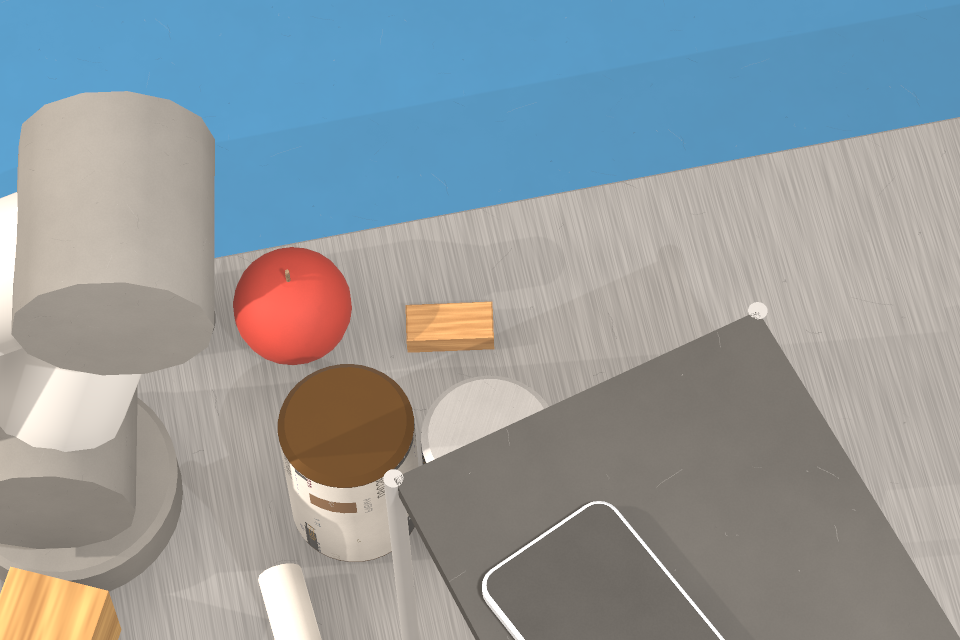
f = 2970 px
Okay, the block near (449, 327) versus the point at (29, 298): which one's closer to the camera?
the point at (29, 298)
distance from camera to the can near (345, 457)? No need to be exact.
1.6 meters
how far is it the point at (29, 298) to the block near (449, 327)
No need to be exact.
0.4 meters
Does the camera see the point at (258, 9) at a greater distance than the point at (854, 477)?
yes
